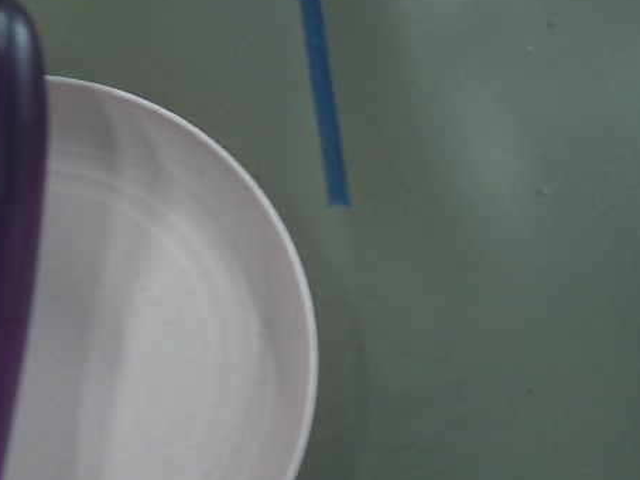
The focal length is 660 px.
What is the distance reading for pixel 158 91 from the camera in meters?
0.29

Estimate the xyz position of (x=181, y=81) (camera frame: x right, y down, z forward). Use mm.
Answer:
(-63, -72, 298)

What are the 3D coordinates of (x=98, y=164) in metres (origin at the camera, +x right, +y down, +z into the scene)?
(-0.094, -0.032, 0.275)

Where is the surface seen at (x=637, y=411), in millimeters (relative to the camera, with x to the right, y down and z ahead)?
(149, 81, 317)

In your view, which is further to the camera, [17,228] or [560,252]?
[560,252]

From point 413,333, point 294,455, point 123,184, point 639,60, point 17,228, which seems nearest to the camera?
point 17,228

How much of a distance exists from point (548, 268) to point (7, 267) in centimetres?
23.8

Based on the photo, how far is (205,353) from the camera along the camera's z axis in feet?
0.90

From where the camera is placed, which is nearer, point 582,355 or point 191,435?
point 191,435

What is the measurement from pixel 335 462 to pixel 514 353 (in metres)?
0.10

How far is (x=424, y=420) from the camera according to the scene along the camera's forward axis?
0.29 m

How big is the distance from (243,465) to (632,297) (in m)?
0.20

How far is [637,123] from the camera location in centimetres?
34.3

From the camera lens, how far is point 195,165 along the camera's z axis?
27.0cm

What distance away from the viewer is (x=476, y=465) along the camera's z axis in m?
0.30

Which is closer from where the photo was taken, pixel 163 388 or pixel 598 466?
pixel 163 388

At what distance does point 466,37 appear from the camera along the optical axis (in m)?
0.33

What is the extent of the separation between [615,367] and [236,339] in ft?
0.59

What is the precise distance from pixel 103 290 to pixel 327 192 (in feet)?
0.35

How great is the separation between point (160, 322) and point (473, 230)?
151 millimetres

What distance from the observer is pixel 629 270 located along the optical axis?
329 millimetres

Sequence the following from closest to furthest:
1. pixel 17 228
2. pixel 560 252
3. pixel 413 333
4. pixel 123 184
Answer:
pixel 17 228
pixel 123 184
pixel 413 333
pixel 560 252

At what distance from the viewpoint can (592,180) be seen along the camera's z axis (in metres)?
0.33
